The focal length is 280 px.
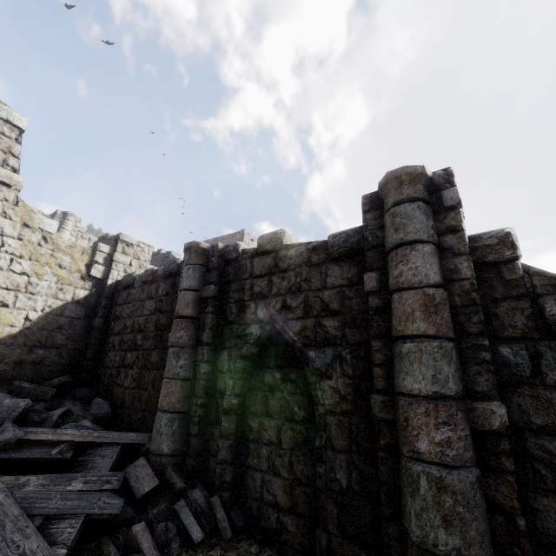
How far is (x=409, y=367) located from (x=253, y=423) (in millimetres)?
3193

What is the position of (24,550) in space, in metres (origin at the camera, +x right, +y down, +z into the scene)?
(-2.94, 3.16, 3.23)

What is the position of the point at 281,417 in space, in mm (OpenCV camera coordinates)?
(52, 2406, 4797)

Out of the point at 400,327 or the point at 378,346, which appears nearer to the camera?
the point at 400,327

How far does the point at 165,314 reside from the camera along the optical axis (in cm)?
726

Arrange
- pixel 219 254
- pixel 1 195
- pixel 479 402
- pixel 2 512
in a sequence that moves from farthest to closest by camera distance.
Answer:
pixel 1 195 > pixel 219 254 > pixel 2 512 > pixel 479 402

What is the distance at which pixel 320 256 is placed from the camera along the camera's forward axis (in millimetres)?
4988

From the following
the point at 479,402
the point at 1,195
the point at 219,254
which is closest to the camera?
the point at 479,402

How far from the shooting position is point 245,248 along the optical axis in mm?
6211

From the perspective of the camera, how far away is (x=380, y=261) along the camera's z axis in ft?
13.3

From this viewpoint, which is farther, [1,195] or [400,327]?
[1,195]

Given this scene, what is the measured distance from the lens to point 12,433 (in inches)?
196

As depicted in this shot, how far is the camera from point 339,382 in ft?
13.5

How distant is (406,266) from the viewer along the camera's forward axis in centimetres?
354

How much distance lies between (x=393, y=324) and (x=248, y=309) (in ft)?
9.66

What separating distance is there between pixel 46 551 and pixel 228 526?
2337 millimetres

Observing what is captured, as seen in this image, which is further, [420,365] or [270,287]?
[270,287]

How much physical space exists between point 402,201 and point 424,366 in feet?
7.17

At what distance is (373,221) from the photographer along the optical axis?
4309 mm

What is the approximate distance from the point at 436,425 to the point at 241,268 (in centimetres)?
439

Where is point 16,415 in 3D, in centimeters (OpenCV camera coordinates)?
(-526, 276, 558)

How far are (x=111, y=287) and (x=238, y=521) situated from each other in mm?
7865

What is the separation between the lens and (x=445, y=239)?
3.64 metres
